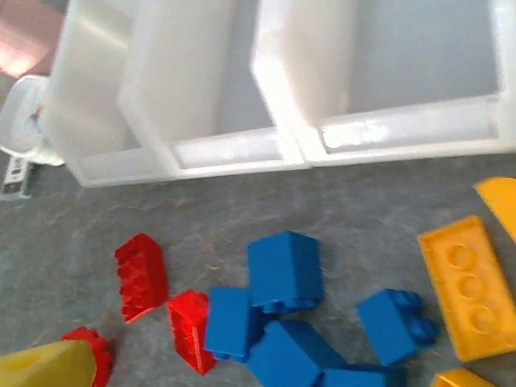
Prompt: After an up-down flip of the picture, where would the blue brick located at [398, 330] sit relative to the yellow lego located at [484, 325]: right or left?
Response: left

Prompt: Turn the picture upside down. Is the yellow lego located at [484, 325] now to the right or left of the blue brick located at [398, 330]?
Response: left

